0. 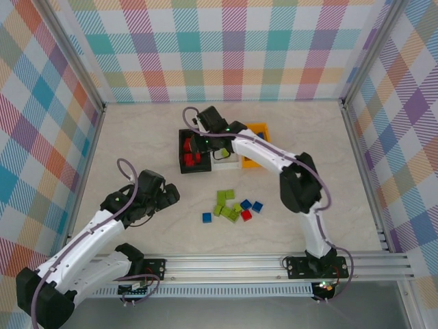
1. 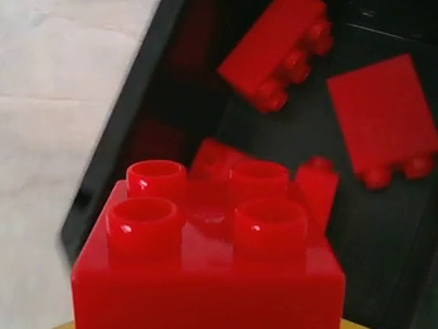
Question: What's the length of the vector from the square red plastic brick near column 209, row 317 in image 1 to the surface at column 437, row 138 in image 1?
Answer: 15.1 centimetres

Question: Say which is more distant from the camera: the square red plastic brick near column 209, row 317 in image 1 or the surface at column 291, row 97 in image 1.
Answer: The surface at column 291, row 97 in image 1

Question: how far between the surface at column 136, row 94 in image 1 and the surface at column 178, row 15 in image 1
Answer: 3.1 centimetres

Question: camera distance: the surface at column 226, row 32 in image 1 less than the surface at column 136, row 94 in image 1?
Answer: No

